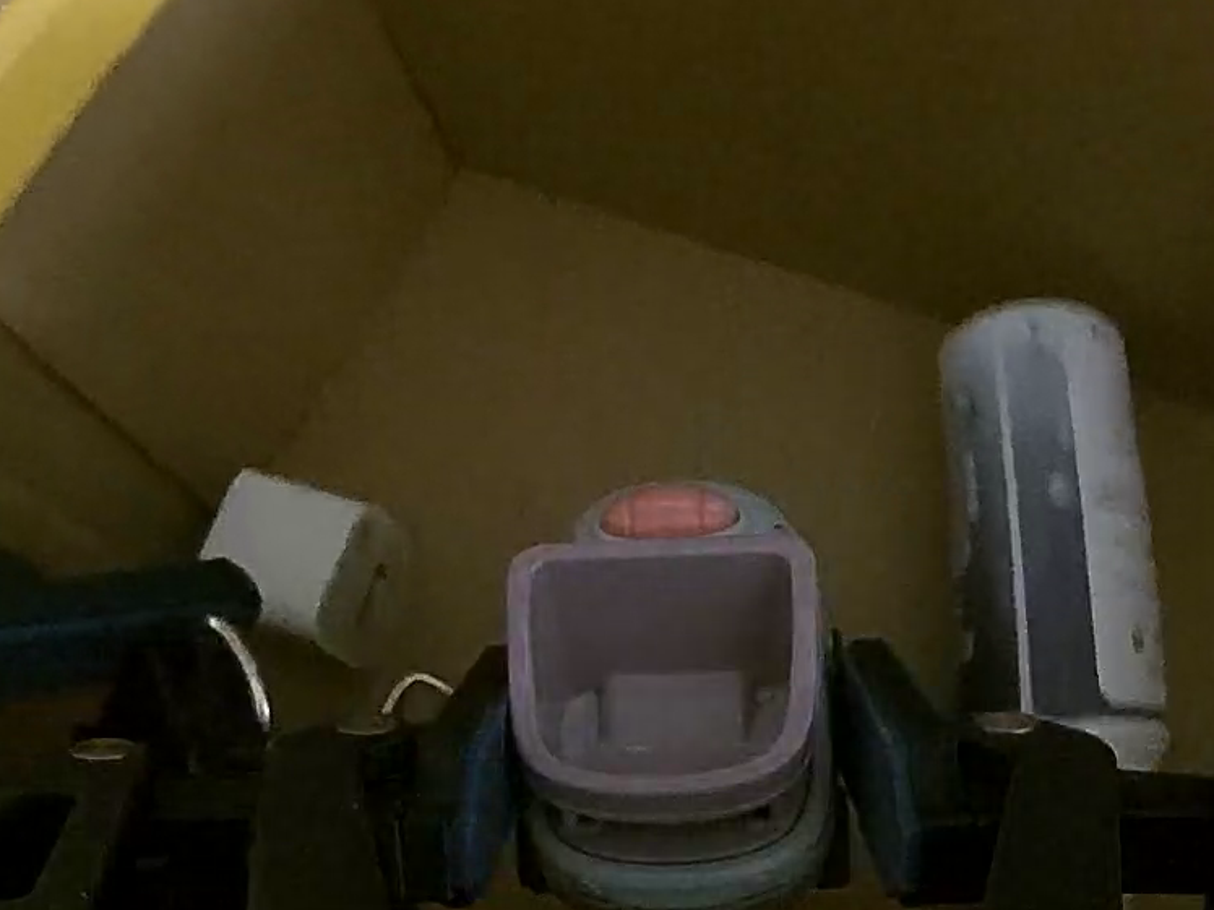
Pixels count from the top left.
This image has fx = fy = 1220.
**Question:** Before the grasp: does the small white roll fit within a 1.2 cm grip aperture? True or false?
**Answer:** false

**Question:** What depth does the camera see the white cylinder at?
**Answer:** approx. 17.7 cm

